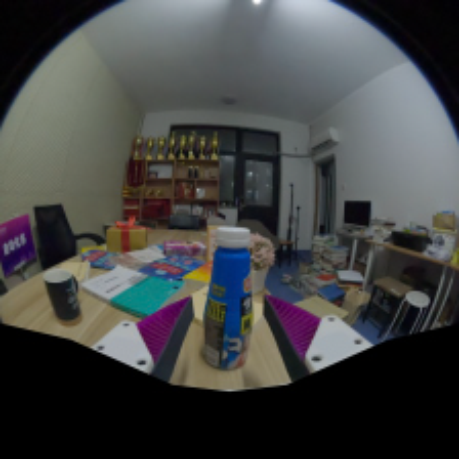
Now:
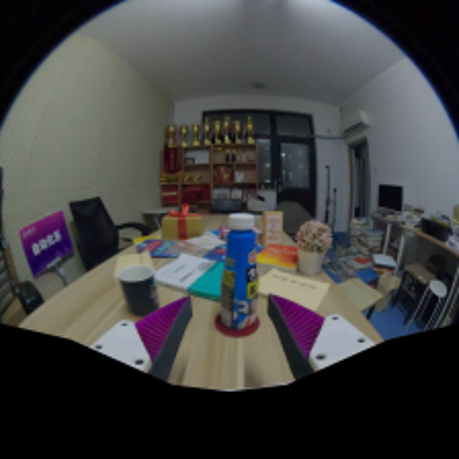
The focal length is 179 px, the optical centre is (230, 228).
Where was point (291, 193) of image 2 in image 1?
[253, 211]
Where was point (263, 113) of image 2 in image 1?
[230, 130]
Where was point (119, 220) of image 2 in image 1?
[78, 230]
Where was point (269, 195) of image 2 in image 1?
[230, 213]
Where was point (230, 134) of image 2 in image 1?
[195, 149]
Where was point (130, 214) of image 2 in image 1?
[90, 225]
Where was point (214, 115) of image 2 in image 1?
[181, 130]
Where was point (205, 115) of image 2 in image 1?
[173, 129]
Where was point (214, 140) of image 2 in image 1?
[178, 154]
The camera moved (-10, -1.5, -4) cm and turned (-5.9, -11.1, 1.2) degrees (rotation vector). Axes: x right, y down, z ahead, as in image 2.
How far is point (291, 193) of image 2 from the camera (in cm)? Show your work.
Same point in image 1: (253, 211)
Lens distortion: small
With the camera's turn undone = (253, 211) rotated by (5.9, 11.1, -1.2) degrees = (290, 190)
Disparity in y = 190 - 193 = -3 px, too small to triangulate
Depth: about 343.5 cm
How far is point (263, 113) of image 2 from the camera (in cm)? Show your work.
Same point in image 1: (230, 130)
Lens distortion: too large to triangulate
Depth: about 308.9 cm
